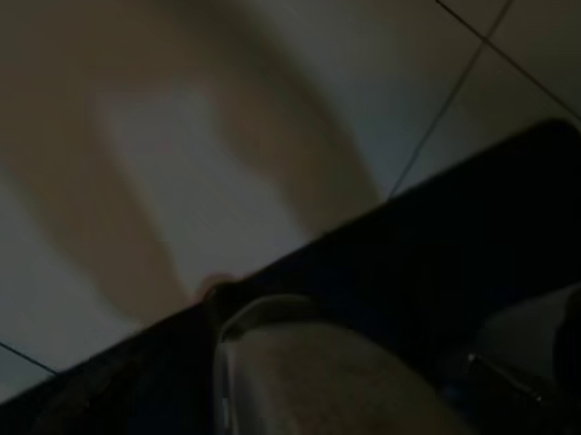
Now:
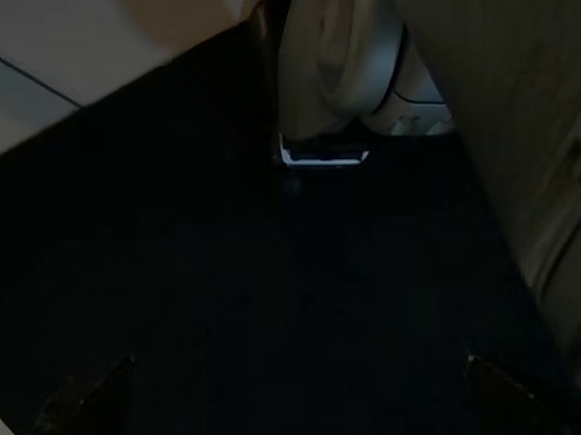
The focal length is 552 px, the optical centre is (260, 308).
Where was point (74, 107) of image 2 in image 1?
[50, 374]
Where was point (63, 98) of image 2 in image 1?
[42, 367]
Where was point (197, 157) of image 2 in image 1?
[155, 412]
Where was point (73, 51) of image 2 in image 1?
[52, 330]
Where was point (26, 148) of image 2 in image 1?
[8, 410]
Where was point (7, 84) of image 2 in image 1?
out of view
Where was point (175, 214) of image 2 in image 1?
out of view
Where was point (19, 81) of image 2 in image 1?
[6, 355]
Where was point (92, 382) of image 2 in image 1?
on the gripper
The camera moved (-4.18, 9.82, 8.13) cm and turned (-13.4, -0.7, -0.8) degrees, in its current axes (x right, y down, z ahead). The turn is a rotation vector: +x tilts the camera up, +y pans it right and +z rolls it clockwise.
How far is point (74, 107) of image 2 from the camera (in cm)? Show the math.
Match in image 1: (50, 374)
Lens distortion: small
With the camera's turn undone = (50, 374) rotated by (13.4, 0.7, 0.8) degrees = (58, 241)
Disparity in y = 241 − 107 = 134 px
Pixels from centre = 241 − 308 = -67 px
Depth = (focal length × move down − pixels from centre × move ahead) ÷ disparity = (552 × 9.82 − (-67) × 8.13) ÷ 134 = (5420.64 − (-544.71)) ÷ 134 = 5965.35 ÷ 134 = 44.5 cm
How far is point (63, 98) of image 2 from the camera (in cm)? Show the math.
Match in image 1: (42, 367)
Lens distortion: small
With the camera's turn undone = (42, 367) rotated by (13.4, 0.7, 0.8) degrees = (49, 234)
Disparity in y = 234 − 98 = 136 px
Pixels from centre = 234 − 308 = -74 px
Depth = (focal length × move down − pixels from centre × move ahead) ÷ disparity = (552 × 9.82 − (-74) × 8.13) ÷ 136 = (5420.64 − (-601.62)) ÷ 136 = 6022.26 ÷ 136 = 44.3 cm
